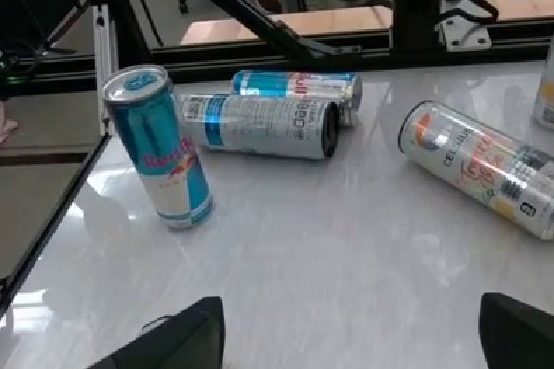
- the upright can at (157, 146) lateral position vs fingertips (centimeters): left by 13
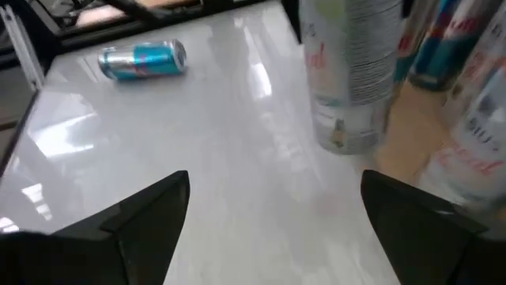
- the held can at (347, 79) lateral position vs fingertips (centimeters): right by 5
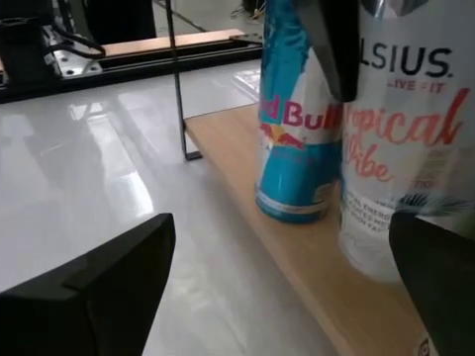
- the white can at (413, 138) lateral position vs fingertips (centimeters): right by 4
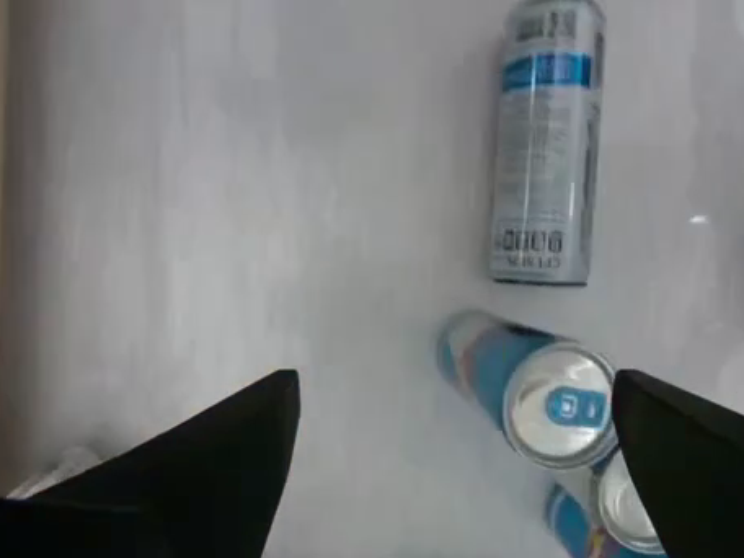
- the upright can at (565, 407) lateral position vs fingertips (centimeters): right by 5
